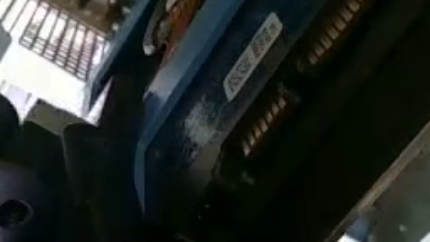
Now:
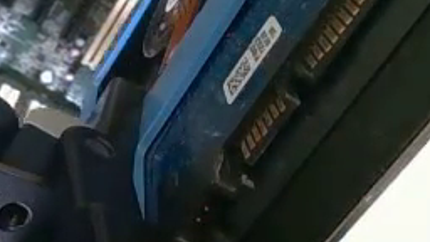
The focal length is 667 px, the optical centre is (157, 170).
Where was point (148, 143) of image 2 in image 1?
moved
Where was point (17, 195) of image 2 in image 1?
moved
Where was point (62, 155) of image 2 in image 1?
on the gripper
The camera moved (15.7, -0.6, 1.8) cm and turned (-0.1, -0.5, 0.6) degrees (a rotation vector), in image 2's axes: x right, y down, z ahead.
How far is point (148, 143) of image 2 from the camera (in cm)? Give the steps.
In image 1: it moved, so can't triangulate
Depth by eye: about 12.3 cm
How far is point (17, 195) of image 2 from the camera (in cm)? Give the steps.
In image 1: it moved, so can't triangulate
Depth by eye: about 10.4 cm
